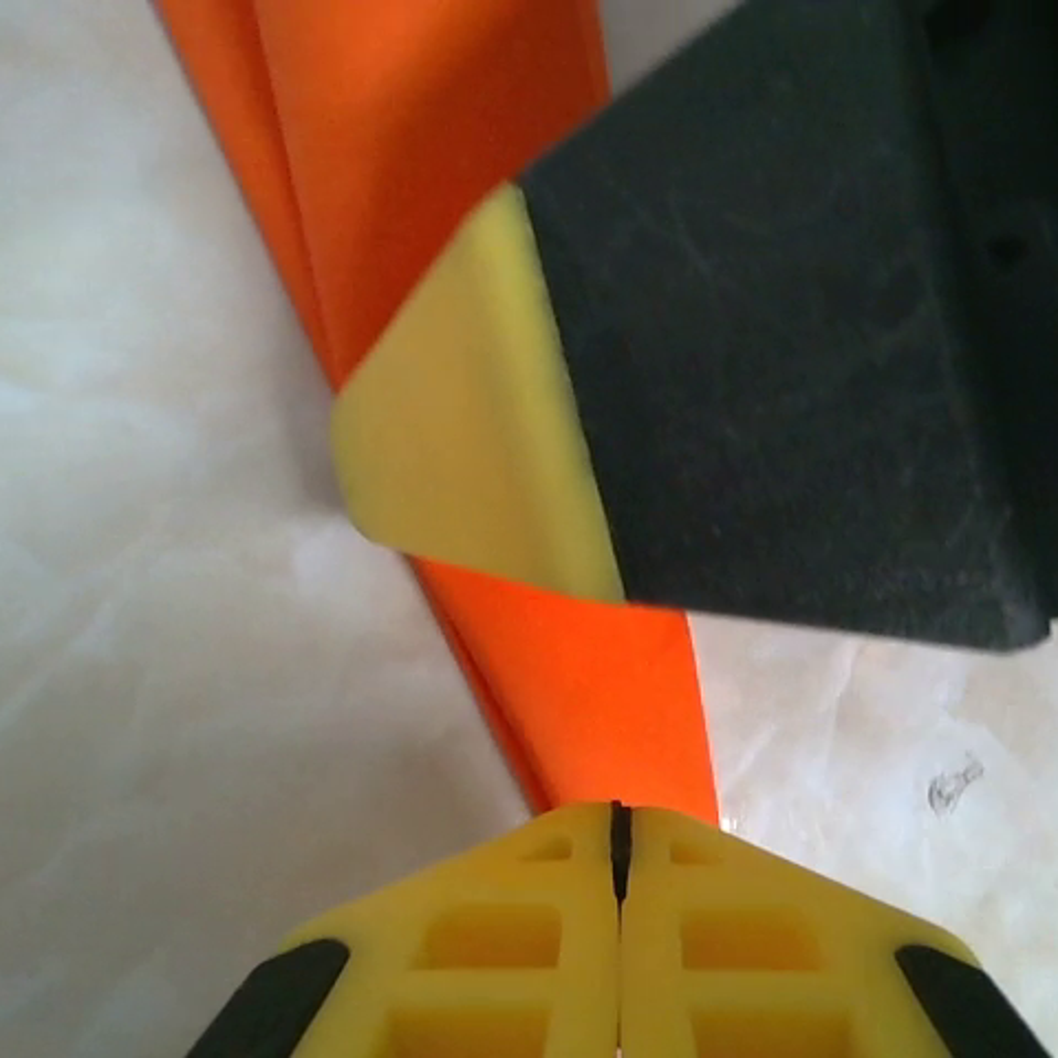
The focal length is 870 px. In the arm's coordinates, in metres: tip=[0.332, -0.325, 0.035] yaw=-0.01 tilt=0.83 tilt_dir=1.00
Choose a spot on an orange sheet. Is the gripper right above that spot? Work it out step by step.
Orange sheet: at (369, 120)
Where the gripper would land: (546, 834)
Offset right in the image ≈ -0.031 m
Offset up in the image ≈ 0.085 m
Image right, in the arm's axes = (cos(yaw), sin(yaw)) = (cos(-0.01), sin(-0.01)) = (1.000, -0.010)
Image up, in the arm's axes = (-sin(yaw), cos(yaw)) = (0.010, 1.000)
Move = offset right × image right + offset up × image up = -0.031 × (1.000, -0.010) + 0.085 × (0.010, 1.000) = (-0.030, 0.085) m
New position = tip + move = (0.332, -0.325) + (-0.030, 0.085) = (0.302, -0.240) m
Distance to move = √((-0.030)² + 0.085²) = 0.090 m
Lined up (within 0.02 m)? 0.090 ≥ 0.02, so no
